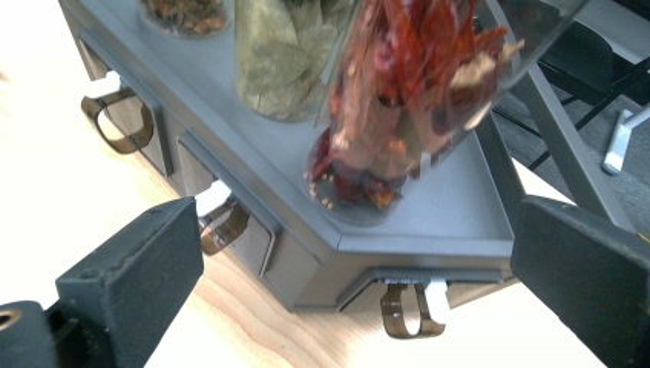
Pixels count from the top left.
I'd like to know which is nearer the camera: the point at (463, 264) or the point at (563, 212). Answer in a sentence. The nearer one is the point at (563, 212).
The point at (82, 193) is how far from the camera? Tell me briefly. Close to 28.7 cm.
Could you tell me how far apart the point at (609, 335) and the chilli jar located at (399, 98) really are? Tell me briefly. About 8.6 cm apart.
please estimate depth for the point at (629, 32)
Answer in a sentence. I'd estimate 144.1 cm.
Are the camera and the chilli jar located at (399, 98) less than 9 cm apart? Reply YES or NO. NO
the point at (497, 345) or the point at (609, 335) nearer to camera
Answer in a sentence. The point at (609, 335) is the nearer one.
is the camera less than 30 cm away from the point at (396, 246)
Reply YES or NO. YES
